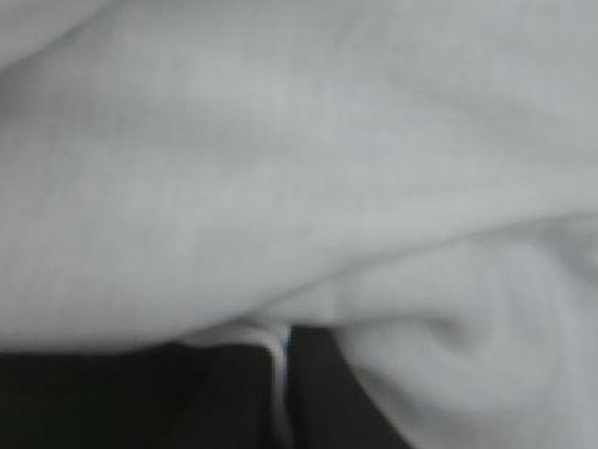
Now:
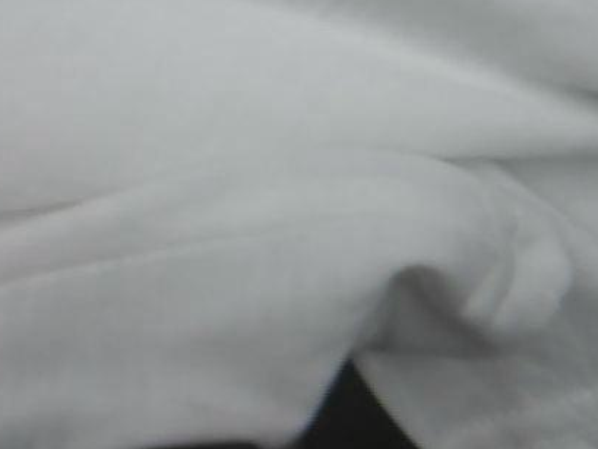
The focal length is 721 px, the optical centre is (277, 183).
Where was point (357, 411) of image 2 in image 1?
on the gripper
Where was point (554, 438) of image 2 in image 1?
out of view
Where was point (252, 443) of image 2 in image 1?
on the gripper
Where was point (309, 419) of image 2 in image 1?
on the gripper
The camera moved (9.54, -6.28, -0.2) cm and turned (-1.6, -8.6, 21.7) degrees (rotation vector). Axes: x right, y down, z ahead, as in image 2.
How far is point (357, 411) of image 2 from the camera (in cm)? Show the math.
Match in image 1: it moves with the camera, so can't triangulate
Depth ≈ 8.7 cm
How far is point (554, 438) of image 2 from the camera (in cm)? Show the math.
Match in image 1: out of view, so can't triangulate
Depth ≈ 12.2 cm
